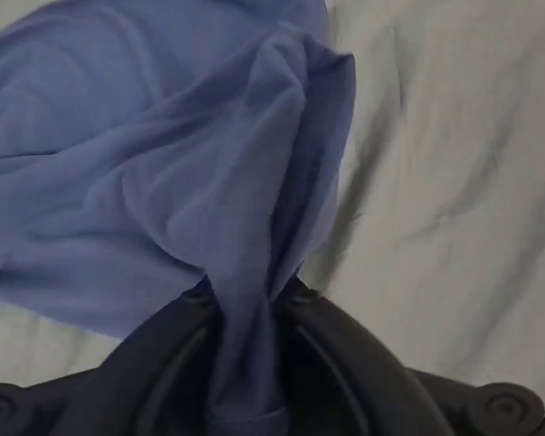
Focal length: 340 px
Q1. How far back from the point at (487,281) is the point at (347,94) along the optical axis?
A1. 2.8 cm

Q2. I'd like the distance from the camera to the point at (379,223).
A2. 18.3 cm

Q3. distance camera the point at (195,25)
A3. 22.8 cm

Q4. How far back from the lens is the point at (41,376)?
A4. 19.6 cm

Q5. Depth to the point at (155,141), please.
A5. 21.1 cm

